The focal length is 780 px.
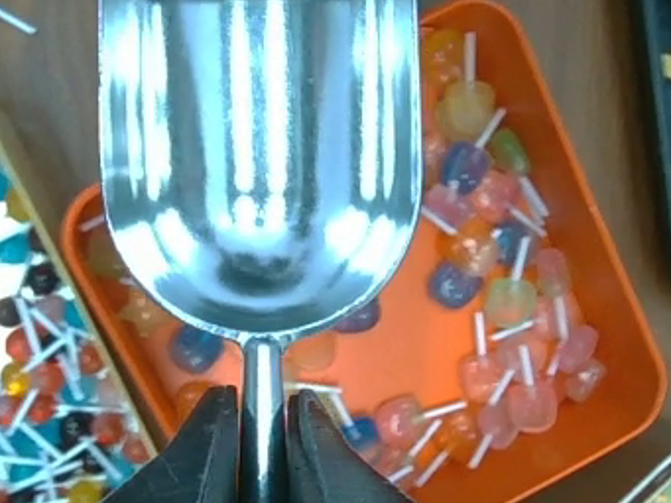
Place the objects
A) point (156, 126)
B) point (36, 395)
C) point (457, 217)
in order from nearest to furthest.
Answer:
point (156, 126) → point (36, 395) → point (457, 217)

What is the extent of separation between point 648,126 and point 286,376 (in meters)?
0.194

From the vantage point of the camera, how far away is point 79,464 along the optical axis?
0.311m

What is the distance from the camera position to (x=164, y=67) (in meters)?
0.131

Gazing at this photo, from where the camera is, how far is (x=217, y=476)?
10.0 centimetres

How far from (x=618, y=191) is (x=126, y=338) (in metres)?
0.230

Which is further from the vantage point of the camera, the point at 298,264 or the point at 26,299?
the point at 26,299

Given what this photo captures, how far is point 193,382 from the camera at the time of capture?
1.075 ft

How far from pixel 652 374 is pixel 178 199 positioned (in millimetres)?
245

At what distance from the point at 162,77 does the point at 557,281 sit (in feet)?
0.845

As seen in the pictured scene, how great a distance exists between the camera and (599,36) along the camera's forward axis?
0.359 m

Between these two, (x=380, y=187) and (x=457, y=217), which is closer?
(x=380, y=187)

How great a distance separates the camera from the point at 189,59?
0.132 m

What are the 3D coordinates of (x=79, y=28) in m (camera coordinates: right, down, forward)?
(-0.105, -0.091, 0.315)

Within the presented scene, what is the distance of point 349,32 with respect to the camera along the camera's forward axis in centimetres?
13.6

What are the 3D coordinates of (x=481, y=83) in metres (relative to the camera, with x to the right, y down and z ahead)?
(0.060, -0.070, 0.336)

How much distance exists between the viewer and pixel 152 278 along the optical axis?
13.3 centimetres

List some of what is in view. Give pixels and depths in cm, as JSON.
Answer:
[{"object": "orange tray", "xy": [609, 395], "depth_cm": 34.0}, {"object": "empty metal scoop", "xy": [258, 81], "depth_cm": 13.5}]
